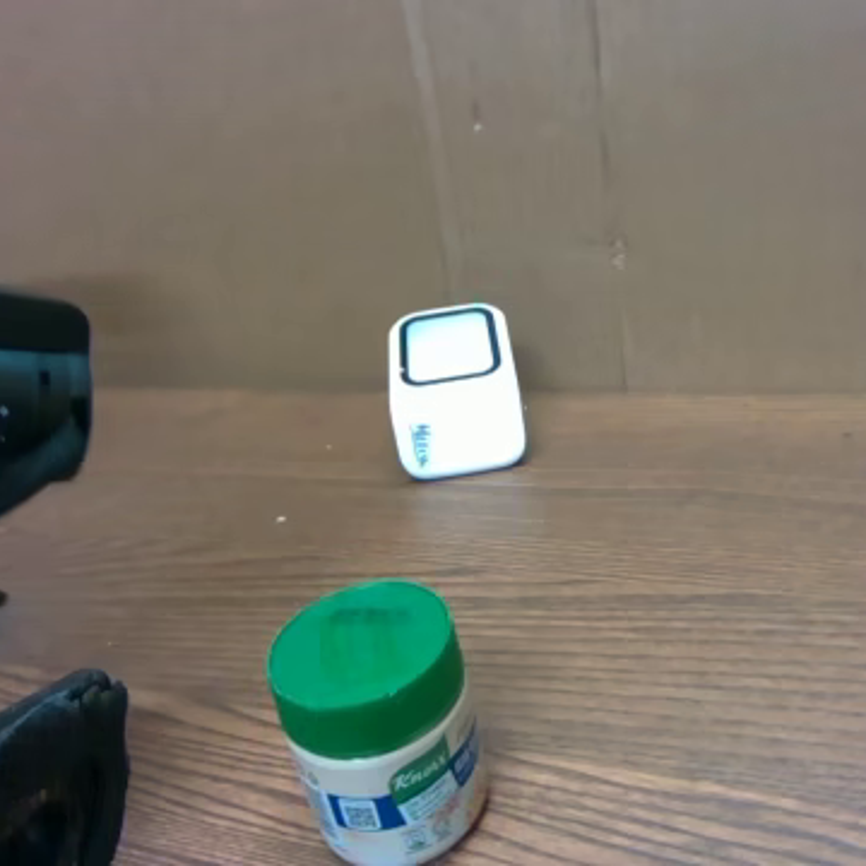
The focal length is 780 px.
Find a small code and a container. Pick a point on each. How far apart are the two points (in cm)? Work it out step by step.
Small code: at (362, 819), depth ≈ 25.9 cm
Container: at (366, 662), depth ≈ 26.2 cm
Difference in the image plane ≈ 5.2 cm
Depth difference = 26.2 - 25.9 = 0.3 cm
Distance = √(difference in the image plane² + depth difference²) = √(5.2² + 0.3²) = 5.2 cm
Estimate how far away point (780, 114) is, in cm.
52.9
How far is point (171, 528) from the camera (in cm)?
53.8
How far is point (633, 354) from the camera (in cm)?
64.1
